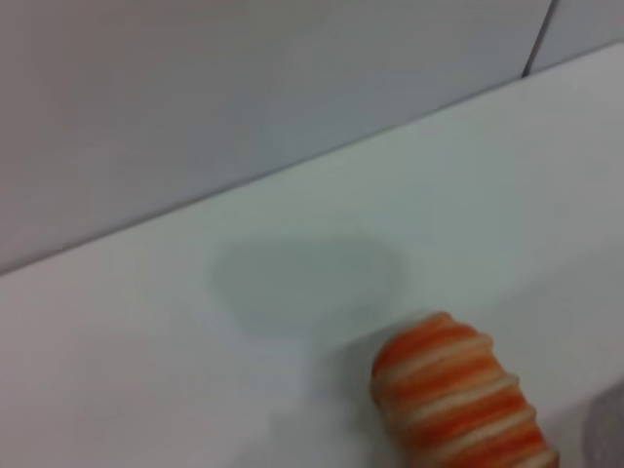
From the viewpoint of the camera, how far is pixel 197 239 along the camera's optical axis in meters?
0.350

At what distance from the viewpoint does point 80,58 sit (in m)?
0.238

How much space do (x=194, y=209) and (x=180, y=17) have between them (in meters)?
0.141

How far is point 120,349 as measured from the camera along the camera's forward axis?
323 mm

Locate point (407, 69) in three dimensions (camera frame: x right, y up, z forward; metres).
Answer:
(0.055, 0.091, 0.324)

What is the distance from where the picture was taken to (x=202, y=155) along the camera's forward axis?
32.0 centimetres

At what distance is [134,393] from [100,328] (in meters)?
0.043

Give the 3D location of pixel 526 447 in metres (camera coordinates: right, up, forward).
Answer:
(0.092, -0.087, 0.248)

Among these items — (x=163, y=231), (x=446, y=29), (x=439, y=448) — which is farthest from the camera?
(x=163, y=231)

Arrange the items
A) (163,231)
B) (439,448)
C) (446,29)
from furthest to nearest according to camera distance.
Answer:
(163,231), (446,29), (439,448)

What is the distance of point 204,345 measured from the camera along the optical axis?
1.049 ft

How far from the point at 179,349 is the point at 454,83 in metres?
0.220

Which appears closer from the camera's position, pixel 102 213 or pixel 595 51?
pixel 102 213

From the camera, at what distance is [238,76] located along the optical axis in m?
0.279

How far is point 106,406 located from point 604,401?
248 mm

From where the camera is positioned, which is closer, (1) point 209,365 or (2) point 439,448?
(2) point 439,448

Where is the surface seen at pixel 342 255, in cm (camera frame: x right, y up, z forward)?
(2.1, -1.1, 33.8)

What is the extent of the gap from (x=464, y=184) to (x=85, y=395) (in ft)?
0.794

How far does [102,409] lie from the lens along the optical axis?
1.011 feet

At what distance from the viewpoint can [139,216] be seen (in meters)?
0.349

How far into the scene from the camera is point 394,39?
300mm

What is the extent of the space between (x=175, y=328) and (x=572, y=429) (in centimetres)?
20.6
